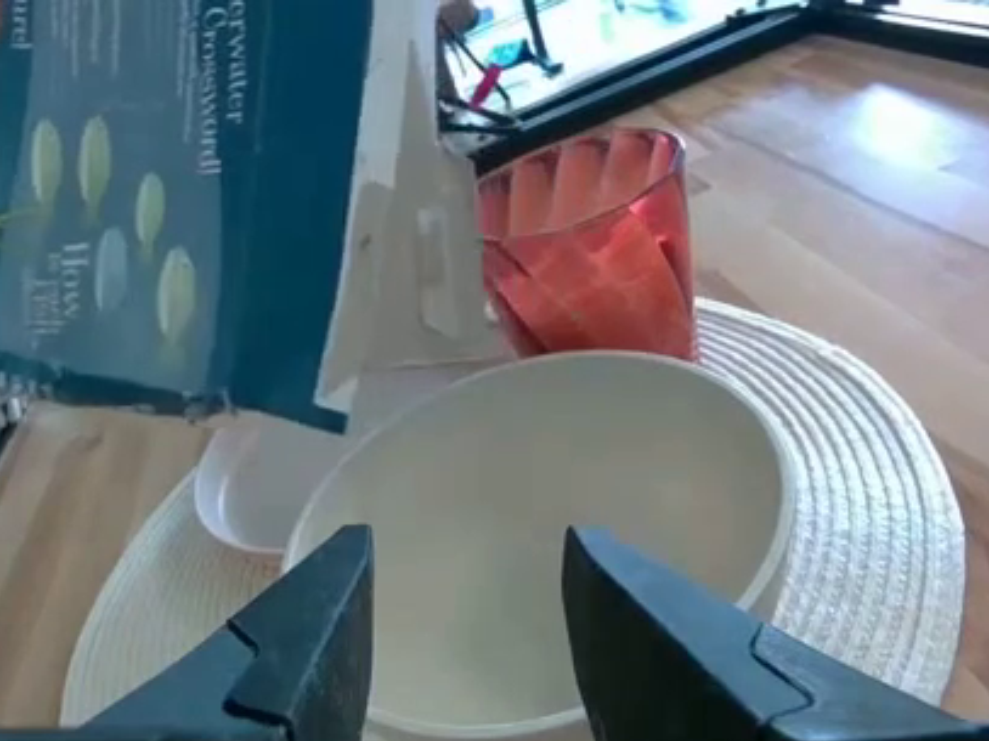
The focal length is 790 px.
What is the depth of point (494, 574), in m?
0.299
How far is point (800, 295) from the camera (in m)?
0.383
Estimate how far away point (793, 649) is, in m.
0.069
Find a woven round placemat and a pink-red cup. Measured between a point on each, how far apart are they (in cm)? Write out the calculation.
Woven round placemat: pixel (854, 547), depth ≈ 26.1 cm
Pink-red cup: pixel (591, 236), depth ≈ 27.1 cm
Difference in the image plane ≈ 13.6 cm
Depth difference = 27.1 - 26.1 = 1.0 cm
Straight-line distance = √(difference in the image plane² + depth difference²) = √(13.6² + 1.0²) = 13.6 cm
